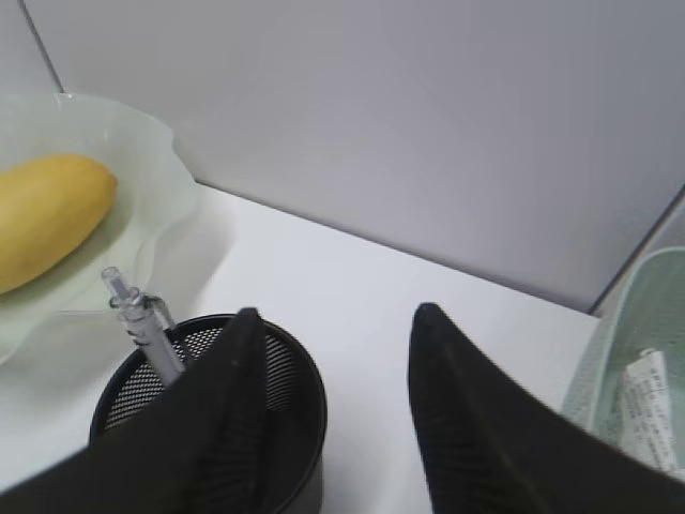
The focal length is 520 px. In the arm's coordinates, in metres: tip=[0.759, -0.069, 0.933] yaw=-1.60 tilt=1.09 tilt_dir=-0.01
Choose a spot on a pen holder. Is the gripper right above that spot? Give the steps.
Pen holder: pixel (291, 470)
Spot straight below the gripper: (345, 505)
Offset right in the image ~ -0.024 m
Offset up in the image ~ 0.010 m
Image right, in the arm's axes = (cos(yaw), sin(yaw)) = (cos(-1.60), sin(-1.60)) = (-0.029, -1.000)
Image up, in the arm's axes = (-sin(yaw), cos(yaw)) = (1.000, -0.029)
Move = offset right * image right + offset up * image up = -0.024 * (-0.029, -1.000) + 0.010 * (1.000, -0.029) = (0.011, 0.024) m
Target = tip + move = (0.759, -0.069) + (0.011, 0.024) = (0.770, -0.045) m
Distance to move = sqrt(0.011**2 + 0.024**2) = 0.026 m
Lined up (within 0.02 m)? 0.026 >= 0.02, so no
